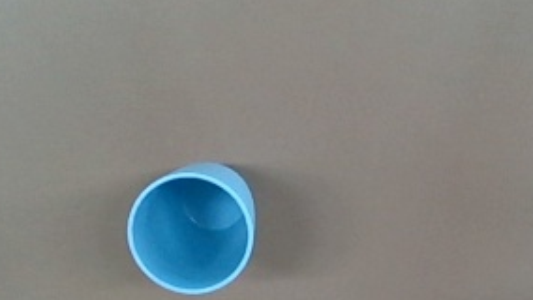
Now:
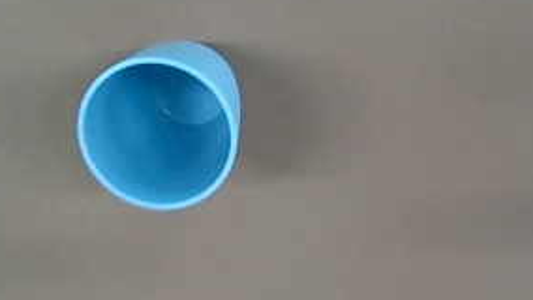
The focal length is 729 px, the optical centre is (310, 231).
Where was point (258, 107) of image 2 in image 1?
[268, 217]
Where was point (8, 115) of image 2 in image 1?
[62, 222]
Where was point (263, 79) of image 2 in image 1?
[273, 194]
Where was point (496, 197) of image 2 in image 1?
[468, 292]
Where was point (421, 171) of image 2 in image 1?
[404, 270]
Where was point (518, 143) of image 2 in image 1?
[484, 246]
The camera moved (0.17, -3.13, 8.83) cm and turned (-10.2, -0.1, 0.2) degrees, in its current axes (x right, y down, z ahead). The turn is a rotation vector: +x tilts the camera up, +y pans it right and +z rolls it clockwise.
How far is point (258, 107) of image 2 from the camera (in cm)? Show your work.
In image 1: (268, 217)
Lens distortion: small
Corrected for the turn = (268, 217) rotated by (10.2, 0.1, -0.2) degrees = (268, 85)
Shift in y = 85 - 107 = -22 px
Pixels from centre = 85 - 231 = -146 px
Depth = (focal length * move down - pixels from centre * move ahead) / shift = (729 * (-3.13) - (-146) * 8.83) / (-22) = (-2281.77 - (-1289.18)) / (-22) = -992.59 / (-22) = 45.1 cm
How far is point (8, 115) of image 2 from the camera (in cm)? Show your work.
In image 1: (62, 222)
Lens distortion: small
Corrected for the turn = (62, 222) rotated by (10.2, 0.1, -0.2) degrees = (59, 91)
Shift in x = 59 - 8 = 51 px
Pixels from centre = 59 - 310 = -251 px
Depth = (focal length * move right - pixels from centre * move ahead) / shift = (729 * 0.17 - (-251) * 8.83) / 51 = (123.93 - (-2216.33)) / 51 = 2340.26 / 51 = 45.9 cm
